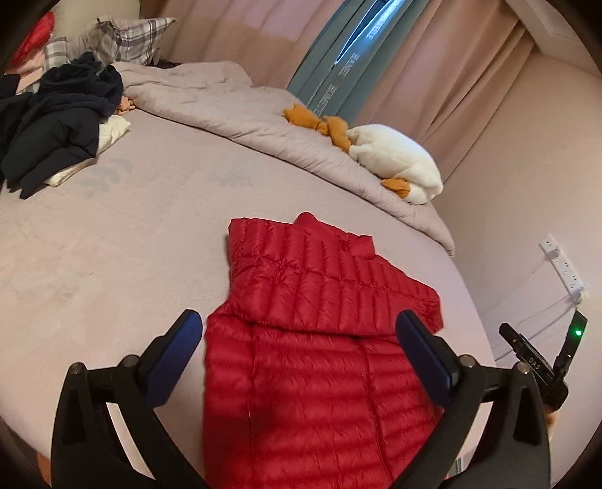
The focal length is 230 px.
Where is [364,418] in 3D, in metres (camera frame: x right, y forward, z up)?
(0.080, 0.228, -0.219)

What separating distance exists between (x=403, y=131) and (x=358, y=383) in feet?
4.916

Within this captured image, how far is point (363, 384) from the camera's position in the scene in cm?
26.9

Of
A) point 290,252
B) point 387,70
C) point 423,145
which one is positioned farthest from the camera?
point 423,145

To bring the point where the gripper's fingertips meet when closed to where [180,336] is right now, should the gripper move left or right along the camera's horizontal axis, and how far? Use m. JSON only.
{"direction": "left", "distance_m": 0.050}

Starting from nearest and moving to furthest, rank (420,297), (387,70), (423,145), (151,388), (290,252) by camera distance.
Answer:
(151,388) → (290,252) → (420,297) → (387,70) → (423,145)

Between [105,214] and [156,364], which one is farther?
[105,214]

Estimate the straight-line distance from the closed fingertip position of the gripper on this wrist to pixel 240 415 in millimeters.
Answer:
166

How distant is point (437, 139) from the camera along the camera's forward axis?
49.64 inches

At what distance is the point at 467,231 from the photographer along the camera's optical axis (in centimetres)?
120.3

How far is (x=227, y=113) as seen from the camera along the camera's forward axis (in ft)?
2.015

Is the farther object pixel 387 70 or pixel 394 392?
pixel 387 70

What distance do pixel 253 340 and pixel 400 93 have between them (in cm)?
149.9

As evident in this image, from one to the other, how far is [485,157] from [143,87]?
191.4 centimetres

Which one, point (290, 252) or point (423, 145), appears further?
point (423, 145)

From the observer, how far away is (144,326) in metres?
0.214

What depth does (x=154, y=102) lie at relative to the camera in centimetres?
50.9

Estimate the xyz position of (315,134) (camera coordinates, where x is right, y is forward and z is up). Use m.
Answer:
(0.055, 0.862, 0.455)

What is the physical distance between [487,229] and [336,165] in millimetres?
1055

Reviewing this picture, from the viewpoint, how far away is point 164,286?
26.3 cm

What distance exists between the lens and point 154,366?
6.0 cm

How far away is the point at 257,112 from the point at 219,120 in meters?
0.210

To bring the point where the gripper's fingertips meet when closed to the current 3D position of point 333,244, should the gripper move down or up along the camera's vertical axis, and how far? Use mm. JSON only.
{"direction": "up", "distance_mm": 40}

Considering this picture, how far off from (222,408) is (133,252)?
0.238 metres

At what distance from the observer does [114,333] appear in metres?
0.186

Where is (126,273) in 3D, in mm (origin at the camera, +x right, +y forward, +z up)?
(-232, 242, -36)

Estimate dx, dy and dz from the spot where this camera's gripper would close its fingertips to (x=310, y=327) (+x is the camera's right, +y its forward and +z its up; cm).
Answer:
(1.1, 15.0, -6.6)
